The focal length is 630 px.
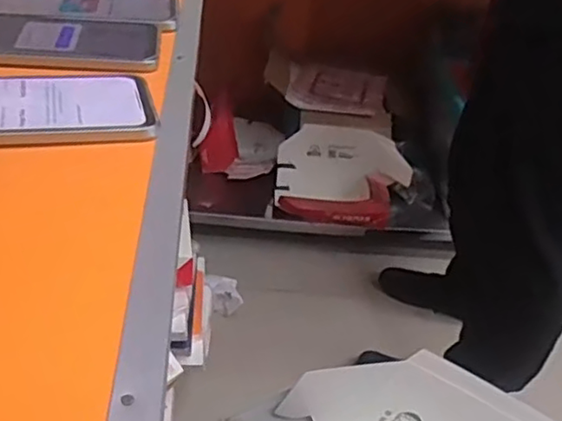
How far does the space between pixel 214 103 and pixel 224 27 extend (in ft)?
0.904

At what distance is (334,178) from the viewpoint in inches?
67.65

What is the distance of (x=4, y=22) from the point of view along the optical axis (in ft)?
1.595

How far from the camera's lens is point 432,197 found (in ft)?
5.813

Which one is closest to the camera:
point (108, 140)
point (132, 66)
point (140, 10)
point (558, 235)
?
point (108, 140)

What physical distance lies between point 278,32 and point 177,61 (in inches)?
63.30

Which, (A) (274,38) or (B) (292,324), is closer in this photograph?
(B) (292,324)

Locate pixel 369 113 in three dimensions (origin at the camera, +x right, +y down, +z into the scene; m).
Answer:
(0.231, -0.259, 1.757)

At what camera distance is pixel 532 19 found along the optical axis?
2.864 ft

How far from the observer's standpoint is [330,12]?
1962mm

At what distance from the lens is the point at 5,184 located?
1.115ft

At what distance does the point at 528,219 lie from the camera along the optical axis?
1.003 meters

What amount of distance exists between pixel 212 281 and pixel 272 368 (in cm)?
37.6

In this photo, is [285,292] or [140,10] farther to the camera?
[285,292]

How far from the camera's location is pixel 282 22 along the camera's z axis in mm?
2008

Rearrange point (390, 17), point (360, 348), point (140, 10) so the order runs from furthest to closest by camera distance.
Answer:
point (390, 17), point (360, 348), point (140, 10)

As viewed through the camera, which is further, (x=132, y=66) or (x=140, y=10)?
(x=140, y=10)

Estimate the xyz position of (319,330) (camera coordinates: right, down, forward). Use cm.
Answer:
(8.7, 27.9, 148.1)

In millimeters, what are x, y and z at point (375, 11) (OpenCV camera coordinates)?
(267, -573, 1916)

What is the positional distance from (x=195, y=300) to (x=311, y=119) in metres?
0.771

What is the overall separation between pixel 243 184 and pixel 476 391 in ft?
4.289

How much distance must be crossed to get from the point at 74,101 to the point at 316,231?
1.343 m

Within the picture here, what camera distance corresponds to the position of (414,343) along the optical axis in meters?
1.414
